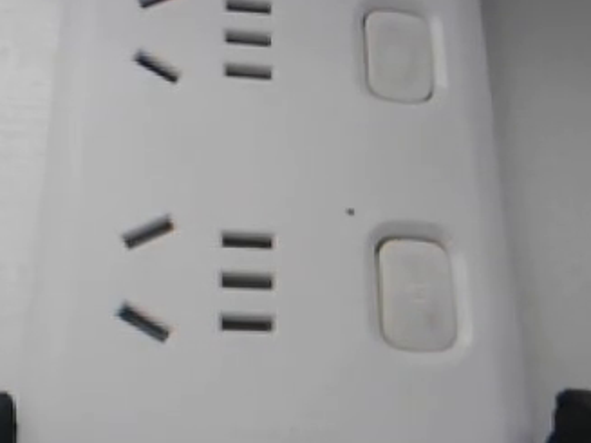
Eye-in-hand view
Can you measure pixel (337, 391) to the switches located at (416, 292)?
1.8 cm.
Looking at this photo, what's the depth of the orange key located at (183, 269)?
Not in the image.
From the camera, how far is pixel (449, 53)?
14.0 cm.
